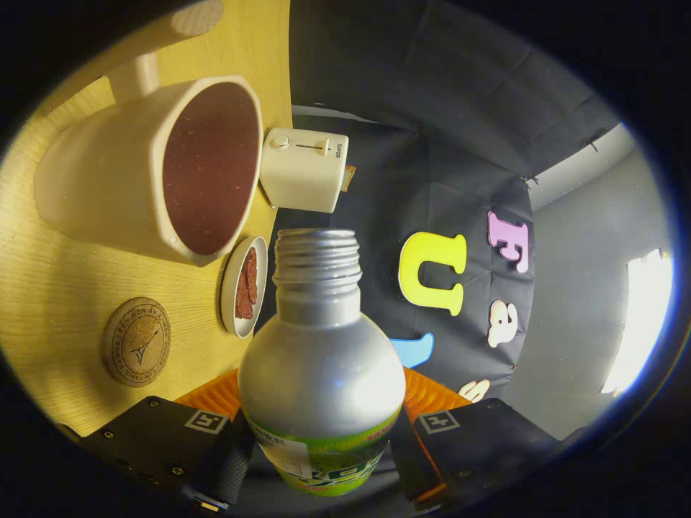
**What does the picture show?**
A gripper holds a metal bottle near a wooden table with a mug, a toaster, a small dish and a cork coaster, with colourful letters on a black cloth behind.

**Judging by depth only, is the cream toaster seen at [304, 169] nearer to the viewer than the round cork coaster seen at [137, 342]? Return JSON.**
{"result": false}

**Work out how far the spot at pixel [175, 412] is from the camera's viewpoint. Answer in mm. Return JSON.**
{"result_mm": 51}

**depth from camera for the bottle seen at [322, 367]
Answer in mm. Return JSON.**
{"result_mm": 67}

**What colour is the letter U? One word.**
Yellow

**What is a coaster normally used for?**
It goes under a drink to protect the table surface.

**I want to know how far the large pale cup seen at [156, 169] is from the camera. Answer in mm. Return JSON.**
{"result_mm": 33}

